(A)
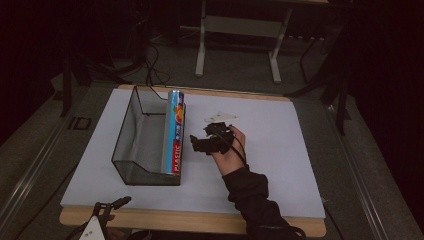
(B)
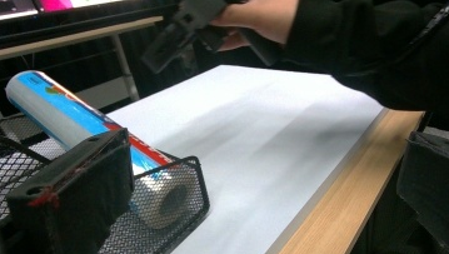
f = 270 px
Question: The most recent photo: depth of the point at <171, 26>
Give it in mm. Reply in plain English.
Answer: The point at <171, 26> sits about 266 mm away.

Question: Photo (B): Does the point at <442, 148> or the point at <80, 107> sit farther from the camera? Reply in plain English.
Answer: I'd go with the point at <80, 107>.

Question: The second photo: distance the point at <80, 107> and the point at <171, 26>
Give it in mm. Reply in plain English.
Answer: Roughly 156 mm in a straight line.

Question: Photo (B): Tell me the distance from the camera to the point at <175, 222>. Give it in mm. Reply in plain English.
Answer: 256 mm from the camera.

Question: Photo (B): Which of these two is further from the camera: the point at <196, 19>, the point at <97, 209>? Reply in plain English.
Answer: The point at <196, 19> is the farther one.

